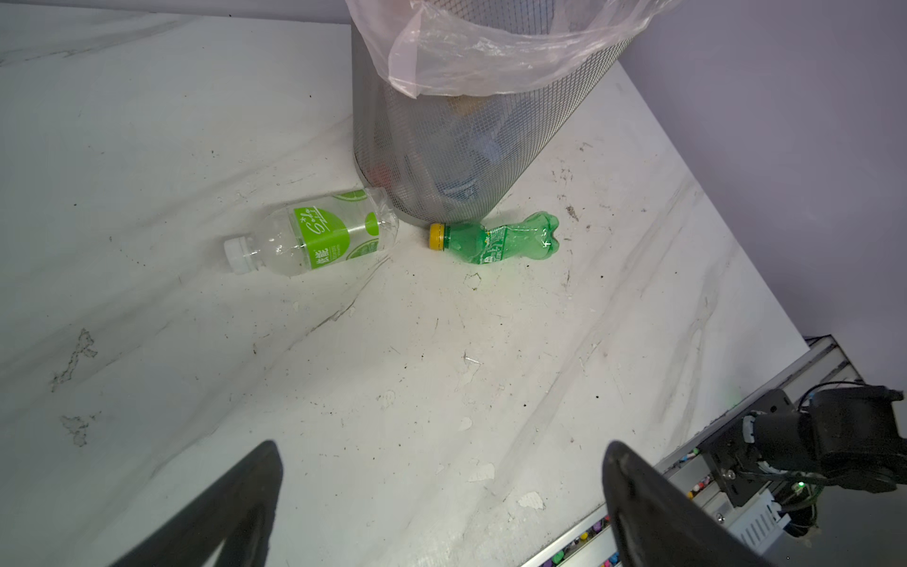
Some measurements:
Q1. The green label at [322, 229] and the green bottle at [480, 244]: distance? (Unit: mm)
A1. It comes to 170 mm.

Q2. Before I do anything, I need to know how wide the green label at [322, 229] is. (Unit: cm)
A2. Approximately 4.0 cm.

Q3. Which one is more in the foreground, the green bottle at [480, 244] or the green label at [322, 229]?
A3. The green label is the nearer one.

